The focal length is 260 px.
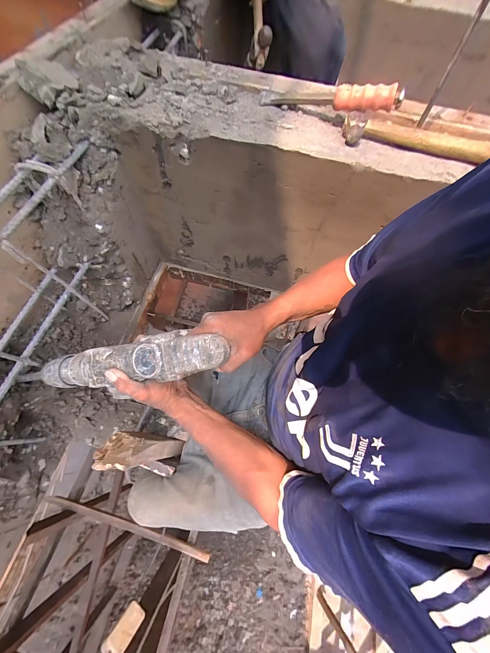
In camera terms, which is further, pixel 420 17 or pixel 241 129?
pixel 420 17

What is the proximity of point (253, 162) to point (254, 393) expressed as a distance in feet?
1.379

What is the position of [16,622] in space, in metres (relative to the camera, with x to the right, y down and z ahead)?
(-1.137, 1.476, 1.277)

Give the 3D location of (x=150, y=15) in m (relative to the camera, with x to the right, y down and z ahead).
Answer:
(-0.227, -0.749, 0.618)

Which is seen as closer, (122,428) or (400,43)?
(122,428)

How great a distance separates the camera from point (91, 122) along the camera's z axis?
45.3 cm

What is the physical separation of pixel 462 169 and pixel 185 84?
502 mm

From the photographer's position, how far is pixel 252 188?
0.486 metres

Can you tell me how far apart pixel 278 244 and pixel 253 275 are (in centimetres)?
14.6

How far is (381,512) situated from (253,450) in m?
0.223

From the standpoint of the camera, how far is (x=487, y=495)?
0.149 metres

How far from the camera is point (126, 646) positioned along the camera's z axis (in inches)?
26.78

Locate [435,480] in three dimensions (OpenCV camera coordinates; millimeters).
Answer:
(125, 102, 169)

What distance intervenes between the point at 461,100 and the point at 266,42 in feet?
2.158

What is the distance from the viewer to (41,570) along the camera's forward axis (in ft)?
4.596

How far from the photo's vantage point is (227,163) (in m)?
0.453

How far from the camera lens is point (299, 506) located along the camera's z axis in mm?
287

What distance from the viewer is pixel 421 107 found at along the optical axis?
17.38 inches

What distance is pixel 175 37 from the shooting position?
2.232ft

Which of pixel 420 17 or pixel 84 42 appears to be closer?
pixel 84 42

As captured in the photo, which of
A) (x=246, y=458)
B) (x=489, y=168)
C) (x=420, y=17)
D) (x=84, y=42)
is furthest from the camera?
(x=420, y=17)

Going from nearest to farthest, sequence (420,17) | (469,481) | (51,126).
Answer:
(469,481), (51,126), (420,17)

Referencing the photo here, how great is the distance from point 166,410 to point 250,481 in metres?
0.166
